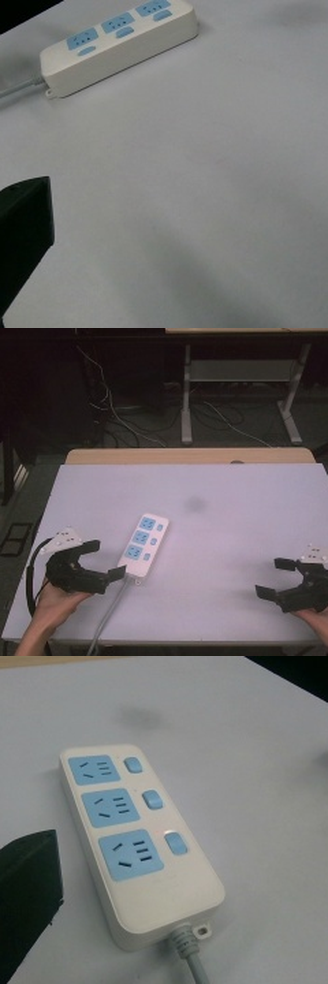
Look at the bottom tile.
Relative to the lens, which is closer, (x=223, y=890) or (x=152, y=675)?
(x=223, y=890)

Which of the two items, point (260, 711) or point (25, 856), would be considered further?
point (260, 711)

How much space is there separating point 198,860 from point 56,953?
10.1 cm

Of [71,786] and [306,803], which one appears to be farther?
[306,803]

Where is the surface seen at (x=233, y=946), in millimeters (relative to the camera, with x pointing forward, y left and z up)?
(193, -46, -83)

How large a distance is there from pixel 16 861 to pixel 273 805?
277 millimetres

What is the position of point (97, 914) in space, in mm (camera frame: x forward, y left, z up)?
(190, 42, -60)

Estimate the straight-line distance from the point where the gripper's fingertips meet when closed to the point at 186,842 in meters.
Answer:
0.094

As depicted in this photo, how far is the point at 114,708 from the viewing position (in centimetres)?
36.1

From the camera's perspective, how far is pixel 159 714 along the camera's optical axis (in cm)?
37.6

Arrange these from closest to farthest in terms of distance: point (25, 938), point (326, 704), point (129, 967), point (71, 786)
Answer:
1. point (25, 938)
2. point (129, 967)
3. point (71, 786)
4. point (326, 704)

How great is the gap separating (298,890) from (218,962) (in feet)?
0.317

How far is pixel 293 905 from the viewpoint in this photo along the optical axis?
0.735ft

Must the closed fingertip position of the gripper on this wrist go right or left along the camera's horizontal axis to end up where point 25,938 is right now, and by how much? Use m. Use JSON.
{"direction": "left", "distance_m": 0.048}

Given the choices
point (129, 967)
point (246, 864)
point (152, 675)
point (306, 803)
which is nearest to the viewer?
point (129, 967)

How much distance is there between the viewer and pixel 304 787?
0.335 m

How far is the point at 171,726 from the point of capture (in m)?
0.362

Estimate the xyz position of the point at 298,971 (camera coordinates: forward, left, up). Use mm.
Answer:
(190, -89, -100)

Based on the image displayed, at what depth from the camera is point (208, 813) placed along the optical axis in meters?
0.273

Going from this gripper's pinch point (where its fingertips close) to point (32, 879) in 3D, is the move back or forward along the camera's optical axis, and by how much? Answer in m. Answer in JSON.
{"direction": "back", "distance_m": 0.040}

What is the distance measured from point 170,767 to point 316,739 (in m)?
0.254

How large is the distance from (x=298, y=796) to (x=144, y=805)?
19.3 centimetres

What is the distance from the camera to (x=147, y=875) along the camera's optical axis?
183mm

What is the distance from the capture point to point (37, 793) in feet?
0.814

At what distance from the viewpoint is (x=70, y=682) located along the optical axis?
1.252 feet

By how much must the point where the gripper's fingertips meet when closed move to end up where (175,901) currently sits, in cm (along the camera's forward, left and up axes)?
(6.2, 0.8, -4.0)

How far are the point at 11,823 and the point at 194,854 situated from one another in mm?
136
